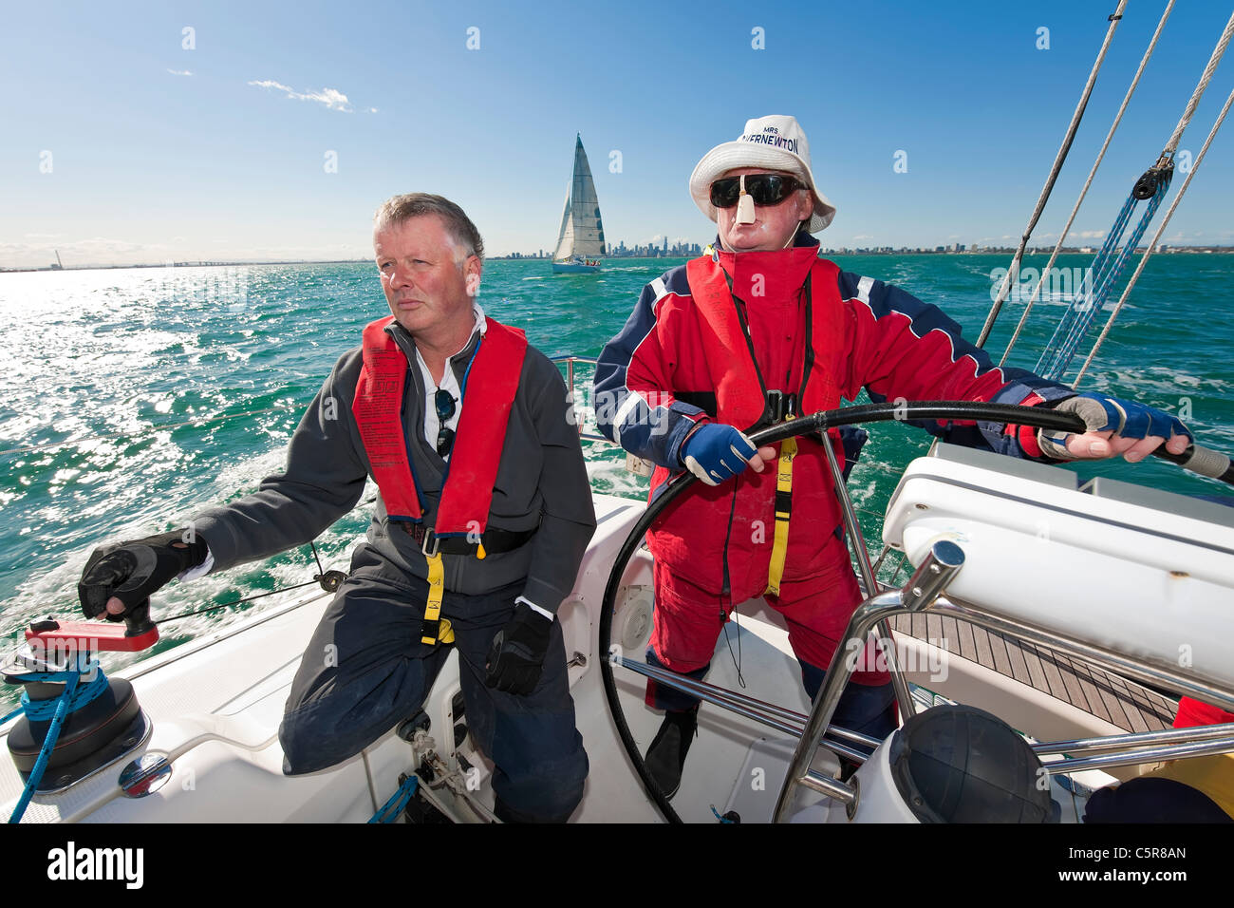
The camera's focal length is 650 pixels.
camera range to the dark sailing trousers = 1.37 m
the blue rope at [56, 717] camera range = 1.03 m
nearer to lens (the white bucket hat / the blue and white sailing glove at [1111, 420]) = The blue and white sailing glove
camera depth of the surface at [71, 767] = 1.07 m
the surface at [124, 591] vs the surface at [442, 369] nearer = The surface at [124, 591]
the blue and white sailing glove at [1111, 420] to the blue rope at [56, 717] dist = 1.68 m
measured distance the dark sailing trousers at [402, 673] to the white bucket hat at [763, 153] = 1.34 m
